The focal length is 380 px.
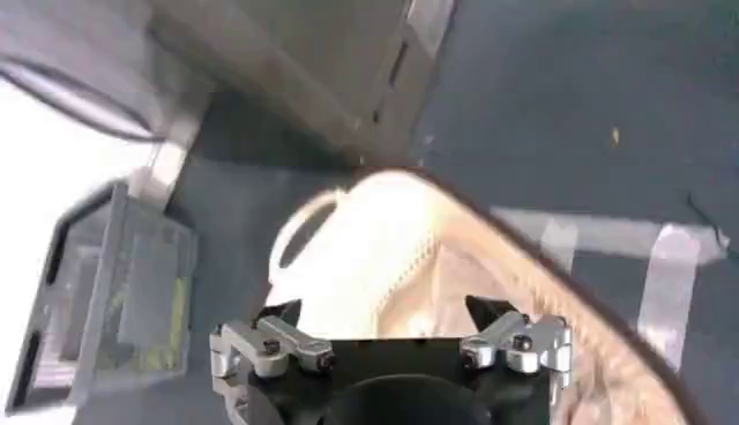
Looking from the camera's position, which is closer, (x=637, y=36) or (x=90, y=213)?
(x=637, y=36)

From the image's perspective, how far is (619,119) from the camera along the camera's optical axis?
1.564 ft

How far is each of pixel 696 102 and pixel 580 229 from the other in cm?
19.2

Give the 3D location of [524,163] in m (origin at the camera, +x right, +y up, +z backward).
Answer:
(0.213, 0.075, -0.525)

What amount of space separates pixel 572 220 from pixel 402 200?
0.21m

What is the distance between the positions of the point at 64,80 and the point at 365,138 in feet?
2.27

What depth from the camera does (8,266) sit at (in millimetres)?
841

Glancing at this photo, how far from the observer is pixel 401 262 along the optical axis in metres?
0.53

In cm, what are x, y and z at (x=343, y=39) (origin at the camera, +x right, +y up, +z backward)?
(-3.6, 23.5, -50.3)

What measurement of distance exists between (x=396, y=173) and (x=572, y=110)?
291 millimetres

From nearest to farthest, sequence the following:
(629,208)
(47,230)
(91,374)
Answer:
(629,208) → (91,374) → (47,230)

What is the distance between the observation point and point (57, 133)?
2.804 ft

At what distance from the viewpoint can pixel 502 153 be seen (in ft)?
1.80

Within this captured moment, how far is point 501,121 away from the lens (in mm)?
567

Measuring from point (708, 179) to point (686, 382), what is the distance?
0.21 meters

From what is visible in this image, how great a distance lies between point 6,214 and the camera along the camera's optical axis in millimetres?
823

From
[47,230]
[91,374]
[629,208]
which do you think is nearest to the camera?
[629,208]

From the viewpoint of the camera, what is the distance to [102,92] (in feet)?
2.78

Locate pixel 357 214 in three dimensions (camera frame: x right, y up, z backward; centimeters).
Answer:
(-1.5, 0.4, -44.5)

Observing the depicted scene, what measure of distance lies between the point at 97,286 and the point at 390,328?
0.55m

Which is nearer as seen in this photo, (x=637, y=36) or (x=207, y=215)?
(x=637, y=36)

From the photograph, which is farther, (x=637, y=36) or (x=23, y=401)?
(x=23, y=401)

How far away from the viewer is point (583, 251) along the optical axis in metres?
0.45
